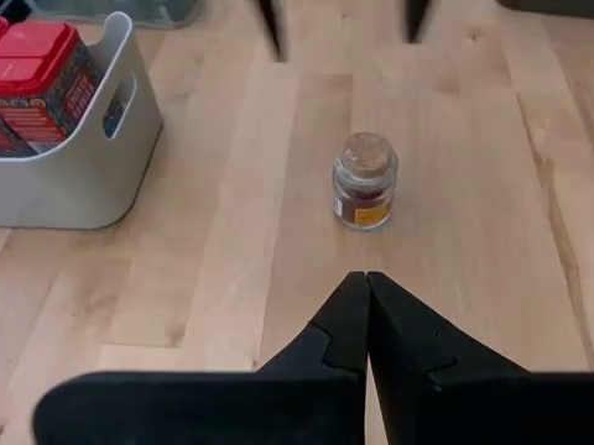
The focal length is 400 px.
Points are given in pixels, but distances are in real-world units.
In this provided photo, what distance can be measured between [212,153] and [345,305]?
0.844 feet

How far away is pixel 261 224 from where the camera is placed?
27.8 cm

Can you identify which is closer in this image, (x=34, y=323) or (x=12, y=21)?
(x=34, y=323)

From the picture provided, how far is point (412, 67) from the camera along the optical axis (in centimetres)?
35.5

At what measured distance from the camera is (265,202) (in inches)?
11.33

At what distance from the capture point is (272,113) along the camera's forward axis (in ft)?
1.101

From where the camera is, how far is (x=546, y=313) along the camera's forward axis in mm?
228

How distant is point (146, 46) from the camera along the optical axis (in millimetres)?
399

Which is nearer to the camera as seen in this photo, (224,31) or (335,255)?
(335,255)

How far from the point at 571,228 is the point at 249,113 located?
0.841 feet

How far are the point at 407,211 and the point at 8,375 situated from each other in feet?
0.859

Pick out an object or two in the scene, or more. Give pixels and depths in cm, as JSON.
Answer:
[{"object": "grey bin", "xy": [74, 186], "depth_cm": 24.2}]

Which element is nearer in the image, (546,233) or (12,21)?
(546,233)

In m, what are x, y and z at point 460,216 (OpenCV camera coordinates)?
(0.113, -0.004, 0.268)

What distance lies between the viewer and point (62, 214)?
26.4 centimetres

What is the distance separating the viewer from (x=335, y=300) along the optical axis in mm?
84

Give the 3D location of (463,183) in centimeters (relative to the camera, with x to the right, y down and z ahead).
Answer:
(12.1, -2.8, 28.2)

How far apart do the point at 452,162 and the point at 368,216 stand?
0.299 feet
